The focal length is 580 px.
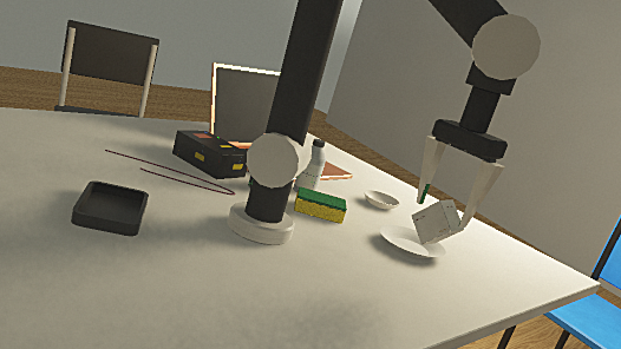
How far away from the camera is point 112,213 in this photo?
1.020m

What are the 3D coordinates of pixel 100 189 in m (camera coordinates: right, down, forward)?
(-0.398, 0.028, 1.090)

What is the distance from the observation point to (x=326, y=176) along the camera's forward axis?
1.623m

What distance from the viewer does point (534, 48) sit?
925 mm

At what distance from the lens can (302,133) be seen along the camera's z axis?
1.072m

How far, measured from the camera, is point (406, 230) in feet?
4.472

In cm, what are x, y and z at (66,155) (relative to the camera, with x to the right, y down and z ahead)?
(-52.5, -4.2, 123.5)

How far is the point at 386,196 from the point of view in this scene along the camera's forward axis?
1582mm

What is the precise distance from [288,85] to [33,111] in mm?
782

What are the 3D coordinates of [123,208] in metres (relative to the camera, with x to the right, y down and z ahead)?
(-0.344, 0.062, 1.057)

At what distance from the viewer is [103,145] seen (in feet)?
4.468

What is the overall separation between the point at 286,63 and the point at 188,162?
489mm

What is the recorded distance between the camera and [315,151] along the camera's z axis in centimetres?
142.6

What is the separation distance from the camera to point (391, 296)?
3.424 ft
